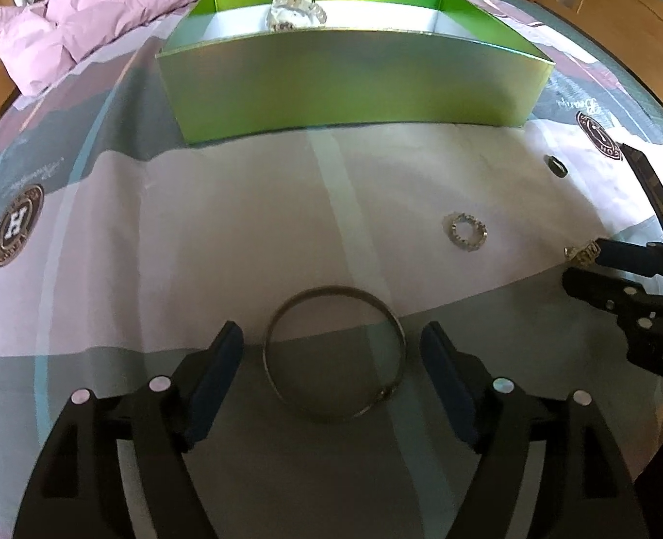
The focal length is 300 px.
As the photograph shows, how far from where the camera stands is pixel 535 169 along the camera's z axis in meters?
0.18

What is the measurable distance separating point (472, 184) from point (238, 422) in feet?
0.60

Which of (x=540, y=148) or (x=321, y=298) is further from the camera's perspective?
(x=540, y=148)

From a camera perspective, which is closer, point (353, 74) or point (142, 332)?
point (142, 332)

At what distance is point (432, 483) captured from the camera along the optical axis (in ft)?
0.32

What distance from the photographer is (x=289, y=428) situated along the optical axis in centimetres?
11.0

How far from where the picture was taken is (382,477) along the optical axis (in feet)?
0.33

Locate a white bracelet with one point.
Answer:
[294, 17]

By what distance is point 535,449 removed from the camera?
0.10 meters

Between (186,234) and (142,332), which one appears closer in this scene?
(142,332)

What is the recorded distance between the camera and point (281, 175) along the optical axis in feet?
0.54

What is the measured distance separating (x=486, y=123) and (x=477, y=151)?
0.04 meters

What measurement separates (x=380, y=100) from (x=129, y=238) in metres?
0.17

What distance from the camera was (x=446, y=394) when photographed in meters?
0.09

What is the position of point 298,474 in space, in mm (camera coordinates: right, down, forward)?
(-13, 84, 101)

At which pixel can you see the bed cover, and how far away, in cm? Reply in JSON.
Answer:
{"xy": [185, 230], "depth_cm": 14.7}

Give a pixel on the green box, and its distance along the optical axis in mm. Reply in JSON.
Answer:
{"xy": [350, 80], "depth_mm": 152}

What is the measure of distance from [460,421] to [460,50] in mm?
193

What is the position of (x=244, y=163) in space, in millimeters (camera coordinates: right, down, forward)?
(-53, -64, 168)

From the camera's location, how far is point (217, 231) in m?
0.15
